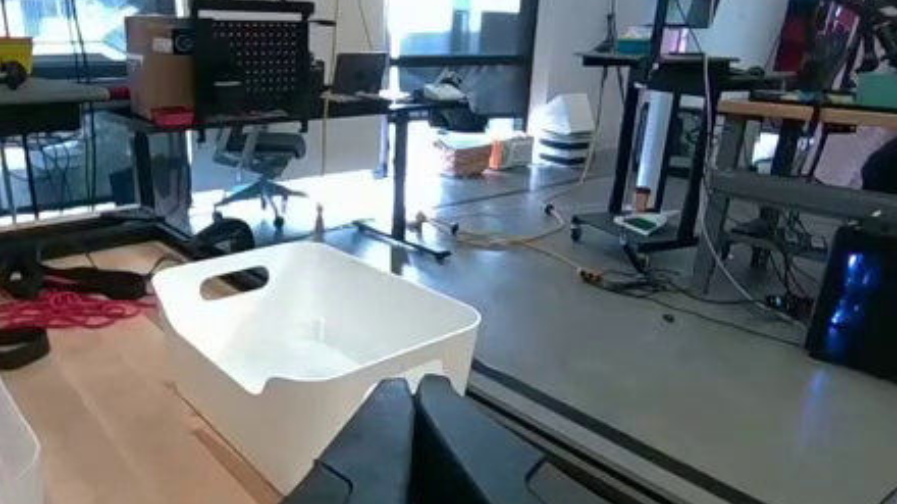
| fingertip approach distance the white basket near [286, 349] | 37 centimeters |
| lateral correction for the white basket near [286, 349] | left |
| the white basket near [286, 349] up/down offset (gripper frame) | down 16 centimeters |
